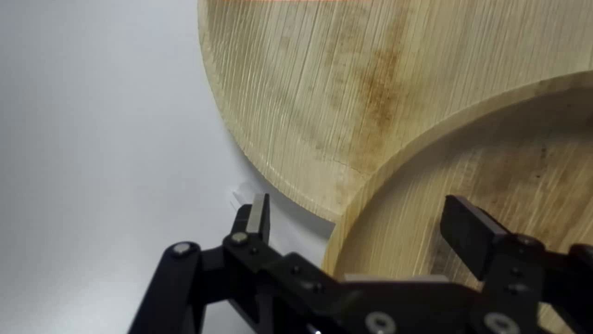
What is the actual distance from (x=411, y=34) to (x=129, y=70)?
198 mm

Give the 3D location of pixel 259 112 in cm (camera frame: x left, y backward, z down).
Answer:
(2.0, -19.6, -3.3)

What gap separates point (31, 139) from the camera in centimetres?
25.6

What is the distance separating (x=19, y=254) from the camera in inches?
10.57

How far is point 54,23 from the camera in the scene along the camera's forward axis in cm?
24.3

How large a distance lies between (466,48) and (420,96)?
34 millimetres

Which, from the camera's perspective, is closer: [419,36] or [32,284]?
[419,36]

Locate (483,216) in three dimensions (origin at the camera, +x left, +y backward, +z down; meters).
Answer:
(-0.079, -0.131, 0.021)

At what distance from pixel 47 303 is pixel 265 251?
10.66 inches

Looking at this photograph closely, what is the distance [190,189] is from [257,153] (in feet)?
0.249

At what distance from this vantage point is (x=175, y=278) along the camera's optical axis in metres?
0.093

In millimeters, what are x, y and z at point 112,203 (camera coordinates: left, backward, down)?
(141, -249, 29)

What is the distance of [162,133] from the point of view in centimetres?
23.7

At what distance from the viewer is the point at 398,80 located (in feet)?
0.635

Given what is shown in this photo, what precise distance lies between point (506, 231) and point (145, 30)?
251 mm

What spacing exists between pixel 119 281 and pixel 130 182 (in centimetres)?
8.3

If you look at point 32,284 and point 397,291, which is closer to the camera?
point 397,291

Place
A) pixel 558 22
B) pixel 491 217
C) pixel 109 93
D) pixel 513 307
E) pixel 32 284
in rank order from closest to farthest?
pixel 513 307 → pixel 491 217 → pixel 558 22 → pixel 109 93 → pixel 32 284

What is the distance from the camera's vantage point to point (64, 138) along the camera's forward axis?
251 mm

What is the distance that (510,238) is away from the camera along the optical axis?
0.377 ft

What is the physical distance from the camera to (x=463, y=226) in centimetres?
13.9

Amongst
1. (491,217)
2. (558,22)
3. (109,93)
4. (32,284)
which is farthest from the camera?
(32,284)

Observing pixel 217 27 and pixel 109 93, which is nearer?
pixel 217 27
